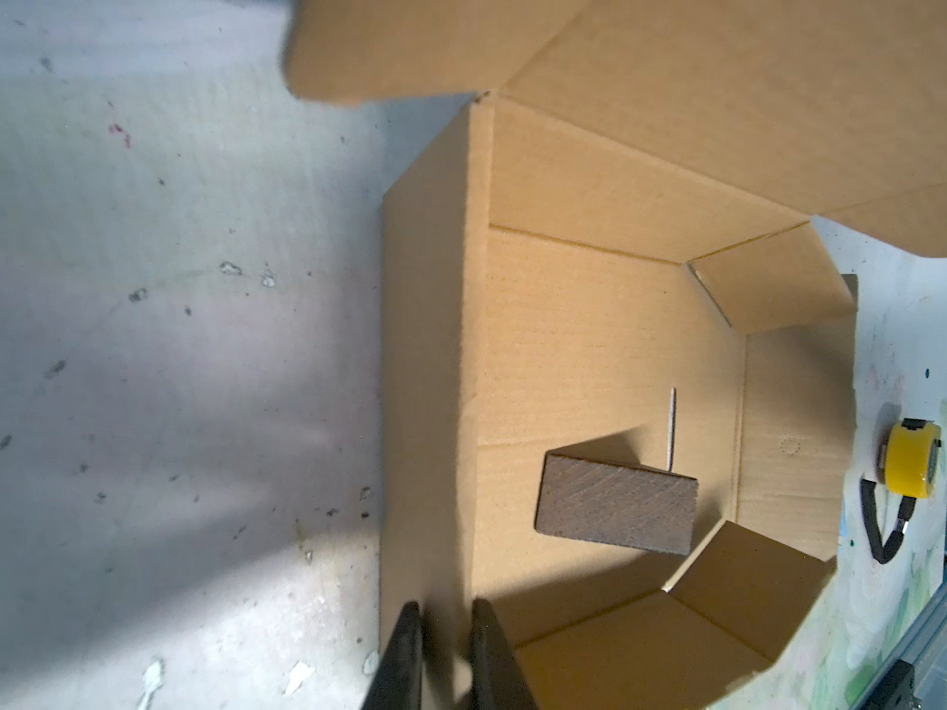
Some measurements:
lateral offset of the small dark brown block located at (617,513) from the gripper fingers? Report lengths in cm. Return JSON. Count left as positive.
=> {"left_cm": -7.1}
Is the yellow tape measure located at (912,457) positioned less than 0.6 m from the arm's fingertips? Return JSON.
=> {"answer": true}
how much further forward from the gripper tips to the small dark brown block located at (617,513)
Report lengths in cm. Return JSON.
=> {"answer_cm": 5.9}
